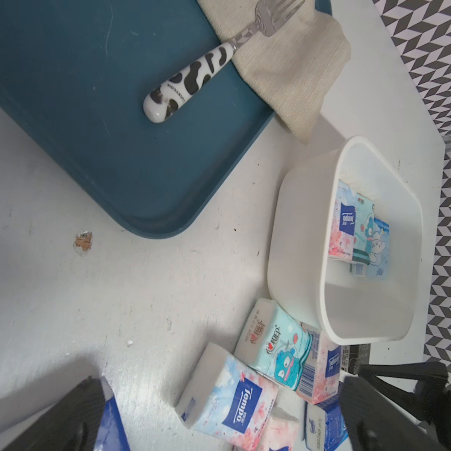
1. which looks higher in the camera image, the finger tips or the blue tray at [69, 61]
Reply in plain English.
The blue tray at [69, 61] is higher in the camera image.
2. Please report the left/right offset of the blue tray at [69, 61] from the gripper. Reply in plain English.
7.2 cm left to line up with the blue tray at [69, 61].
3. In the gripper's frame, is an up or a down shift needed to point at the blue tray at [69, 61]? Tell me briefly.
Move the gripper up.
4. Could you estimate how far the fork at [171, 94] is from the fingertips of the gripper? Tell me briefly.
About 14.9 cm straight-line.
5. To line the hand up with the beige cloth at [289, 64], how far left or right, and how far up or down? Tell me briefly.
Just 7.3 cm right and 11.4 cm up.
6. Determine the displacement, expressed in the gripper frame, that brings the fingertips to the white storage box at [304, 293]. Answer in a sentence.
It's 8.1 cm right, 4.2 cm down and 10.2 cm forward in the gripper's frame.
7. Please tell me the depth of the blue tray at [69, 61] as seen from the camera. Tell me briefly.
The camera is 13.4 cm from the blue tray at [69, 61].
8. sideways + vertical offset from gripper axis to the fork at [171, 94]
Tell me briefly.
Move the gripper 2.0 cm left and 9.1 cm up.
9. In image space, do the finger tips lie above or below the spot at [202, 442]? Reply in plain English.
In the image, the finger tips are above the spot at [202, 442].
